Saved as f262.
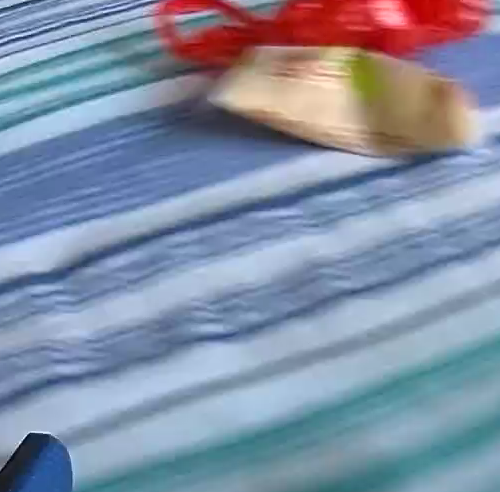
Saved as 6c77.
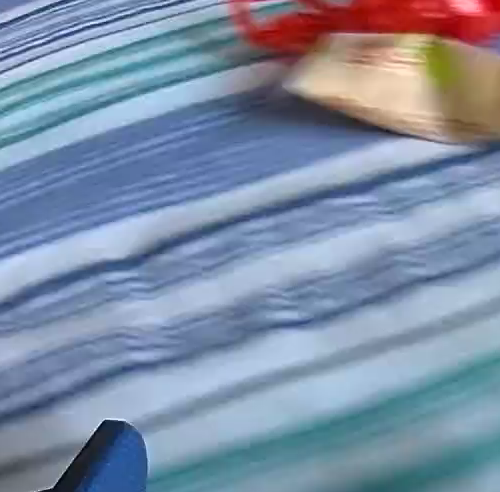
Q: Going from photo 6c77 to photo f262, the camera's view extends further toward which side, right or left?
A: right
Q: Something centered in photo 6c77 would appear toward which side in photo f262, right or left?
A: left
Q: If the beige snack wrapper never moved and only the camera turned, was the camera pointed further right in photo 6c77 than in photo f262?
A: no
